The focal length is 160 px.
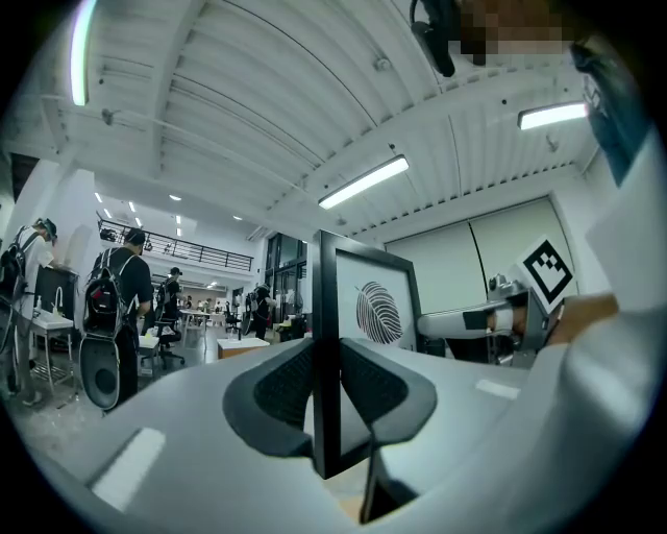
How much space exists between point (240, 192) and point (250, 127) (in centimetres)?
114.3

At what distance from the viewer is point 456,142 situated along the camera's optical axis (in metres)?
1.300

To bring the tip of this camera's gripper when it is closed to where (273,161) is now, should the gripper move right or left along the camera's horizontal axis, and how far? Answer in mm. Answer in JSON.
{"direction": "left", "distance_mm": 725}

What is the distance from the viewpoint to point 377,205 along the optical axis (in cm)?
267.6

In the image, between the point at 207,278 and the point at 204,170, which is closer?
the point at 204,170

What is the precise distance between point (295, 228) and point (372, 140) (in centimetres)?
213.9

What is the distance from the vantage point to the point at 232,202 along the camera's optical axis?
7.009ft

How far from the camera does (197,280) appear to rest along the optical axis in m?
3.620

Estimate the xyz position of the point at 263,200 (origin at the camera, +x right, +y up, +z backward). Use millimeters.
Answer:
(-1144, 1103, -2423)

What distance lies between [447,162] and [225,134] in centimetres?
276.4

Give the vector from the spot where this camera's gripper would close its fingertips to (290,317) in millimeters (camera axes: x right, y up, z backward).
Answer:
(-1013, -1222, -3595)

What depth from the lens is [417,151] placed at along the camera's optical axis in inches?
60.57

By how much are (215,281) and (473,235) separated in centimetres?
627.0

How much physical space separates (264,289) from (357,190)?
8.419 feet

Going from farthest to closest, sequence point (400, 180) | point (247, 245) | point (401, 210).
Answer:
1. point (247, 245)
2. point (401, 210)
3. point (400, 180)

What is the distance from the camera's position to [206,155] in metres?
1.416

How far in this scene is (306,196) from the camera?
7.245 ft

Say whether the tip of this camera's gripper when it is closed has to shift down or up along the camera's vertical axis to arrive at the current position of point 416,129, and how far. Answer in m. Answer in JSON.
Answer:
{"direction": "up", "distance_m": 1.395}

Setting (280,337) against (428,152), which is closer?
(428,152)

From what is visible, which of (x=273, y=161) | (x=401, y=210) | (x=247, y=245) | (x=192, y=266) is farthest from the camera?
(x=247, y=245)

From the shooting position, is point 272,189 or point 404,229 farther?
point 404,229

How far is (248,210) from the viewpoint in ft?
7.657

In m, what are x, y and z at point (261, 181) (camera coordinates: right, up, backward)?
(-1.015, 1.222, -2.016)

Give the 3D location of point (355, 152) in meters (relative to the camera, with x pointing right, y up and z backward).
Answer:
(0.272, 1.239, -1.490)

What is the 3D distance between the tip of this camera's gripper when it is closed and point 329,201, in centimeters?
208.0

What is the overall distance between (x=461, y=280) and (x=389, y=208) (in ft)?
6.121

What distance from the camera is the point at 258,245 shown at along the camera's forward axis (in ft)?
15.161
